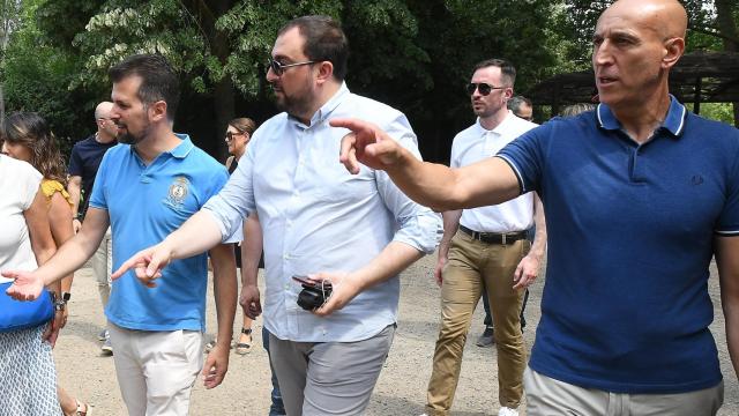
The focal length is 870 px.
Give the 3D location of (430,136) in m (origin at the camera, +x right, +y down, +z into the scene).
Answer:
(1.73, -2.02, 24.73)

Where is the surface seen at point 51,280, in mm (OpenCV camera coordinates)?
(-1246, 283, 3398)

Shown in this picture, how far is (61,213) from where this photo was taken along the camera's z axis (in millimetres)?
3844

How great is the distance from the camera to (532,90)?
66.1ft

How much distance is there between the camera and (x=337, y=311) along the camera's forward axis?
309cm

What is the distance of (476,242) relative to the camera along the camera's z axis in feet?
18.3

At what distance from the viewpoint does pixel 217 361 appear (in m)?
3.54

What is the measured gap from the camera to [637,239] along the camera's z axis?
237 centimetres

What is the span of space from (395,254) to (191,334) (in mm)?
1051

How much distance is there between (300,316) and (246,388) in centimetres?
325

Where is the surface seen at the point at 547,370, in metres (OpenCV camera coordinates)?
(0.52, 0.47, 2.54)

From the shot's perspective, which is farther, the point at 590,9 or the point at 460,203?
the point at 590,9

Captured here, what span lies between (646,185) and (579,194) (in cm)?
18

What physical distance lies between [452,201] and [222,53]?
53.3 feet

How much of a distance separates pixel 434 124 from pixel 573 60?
7.96 m

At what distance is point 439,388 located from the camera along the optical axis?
526cm

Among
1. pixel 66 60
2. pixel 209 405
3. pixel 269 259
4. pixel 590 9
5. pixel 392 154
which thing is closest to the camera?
pixel 392 154

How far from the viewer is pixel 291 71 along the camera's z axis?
315 centimetres

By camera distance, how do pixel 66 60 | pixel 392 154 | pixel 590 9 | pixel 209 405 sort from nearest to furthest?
1. pixel 392 154
2. pixel 209 405
3. pixel 66 60
4. pixel 590 9

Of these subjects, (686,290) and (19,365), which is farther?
(19,365)

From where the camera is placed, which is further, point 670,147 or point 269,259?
point 269,259

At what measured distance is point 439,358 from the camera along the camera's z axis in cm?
527

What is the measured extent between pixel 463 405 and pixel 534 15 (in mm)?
18967
